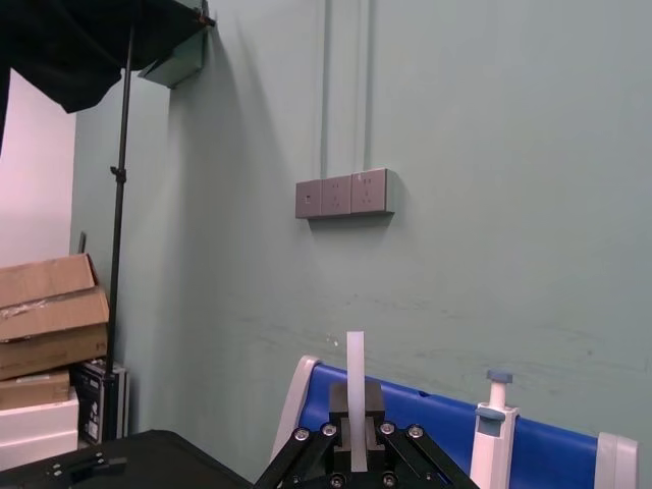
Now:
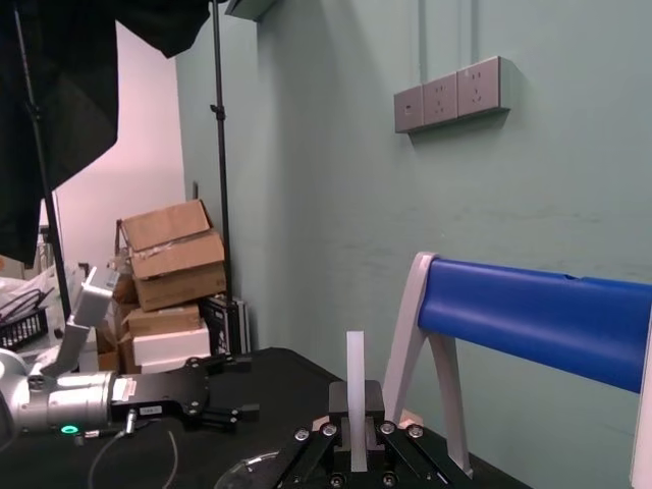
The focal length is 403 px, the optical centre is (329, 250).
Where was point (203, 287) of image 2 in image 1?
[78, 351]
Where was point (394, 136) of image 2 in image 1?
[295, 220]
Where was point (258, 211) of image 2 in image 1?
[152, 273]
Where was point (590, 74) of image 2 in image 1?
[454, 196]
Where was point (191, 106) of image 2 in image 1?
[89, 154]
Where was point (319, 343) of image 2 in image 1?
[206, 419]
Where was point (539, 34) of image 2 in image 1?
[417, 156]
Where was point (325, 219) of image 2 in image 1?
[223, 290]
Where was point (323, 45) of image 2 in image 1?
[234, 125]
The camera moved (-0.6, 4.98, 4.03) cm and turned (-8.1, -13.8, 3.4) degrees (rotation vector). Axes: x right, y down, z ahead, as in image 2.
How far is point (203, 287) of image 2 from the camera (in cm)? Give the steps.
In image 1: (78, 351)
Lens distortion: small
With the camera's turn undone = (78, 351) rotated by (8.1, 13.8, -3.4) degrees = (205, 295)
Shift in y = 295 - 287 = 8 px, too small to triangulate
Depth by eye: about 187.1 cm
